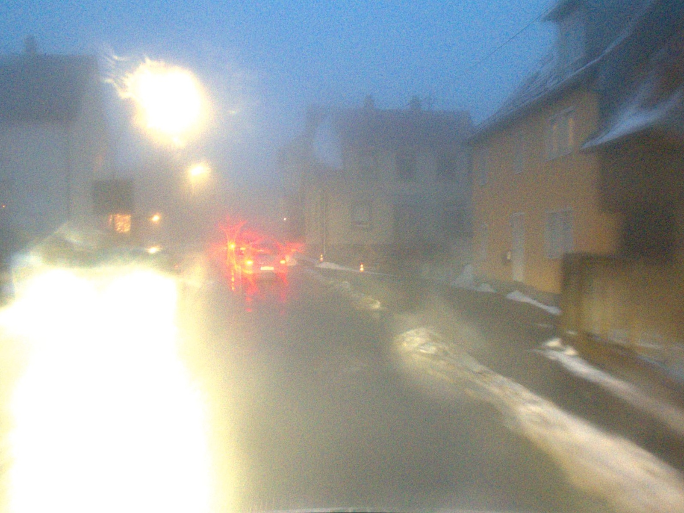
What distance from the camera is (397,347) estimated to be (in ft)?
37.3

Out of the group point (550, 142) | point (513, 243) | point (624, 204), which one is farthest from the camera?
point (513, 243)

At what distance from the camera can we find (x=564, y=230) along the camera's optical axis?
64.5ft

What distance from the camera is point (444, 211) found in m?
40.7

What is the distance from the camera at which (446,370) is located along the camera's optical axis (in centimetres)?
914

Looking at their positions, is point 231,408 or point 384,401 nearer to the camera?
point 231,408

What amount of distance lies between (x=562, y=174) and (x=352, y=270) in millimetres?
18682

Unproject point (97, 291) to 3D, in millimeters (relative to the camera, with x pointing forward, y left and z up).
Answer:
(11781, 4160, -564)

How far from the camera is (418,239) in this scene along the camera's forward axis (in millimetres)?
39009

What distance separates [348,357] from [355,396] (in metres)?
2.67

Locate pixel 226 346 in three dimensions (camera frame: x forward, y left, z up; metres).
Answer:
(11.12, 1.85, -1.37)

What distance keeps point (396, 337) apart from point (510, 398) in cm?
431

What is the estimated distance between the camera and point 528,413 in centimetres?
664

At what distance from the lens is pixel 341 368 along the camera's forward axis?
929 cm

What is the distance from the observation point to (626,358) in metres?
8.93

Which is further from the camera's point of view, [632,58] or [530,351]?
[530,351]

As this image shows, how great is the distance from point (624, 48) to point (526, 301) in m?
16.9

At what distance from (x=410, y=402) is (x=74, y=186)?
1395 inches

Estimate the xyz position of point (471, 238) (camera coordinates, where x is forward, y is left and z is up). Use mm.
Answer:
(34293, -6451, 834)

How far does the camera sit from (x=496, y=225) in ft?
87.4

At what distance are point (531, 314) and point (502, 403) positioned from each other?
37.9ft

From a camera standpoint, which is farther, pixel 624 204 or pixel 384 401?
pixel 624 204

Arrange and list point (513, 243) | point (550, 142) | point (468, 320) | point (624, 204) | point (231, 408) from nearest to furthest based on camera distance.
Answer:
point (231, 408) → point (468, 320) → point (624, 204) → point (550, 142) → point (513, 243)
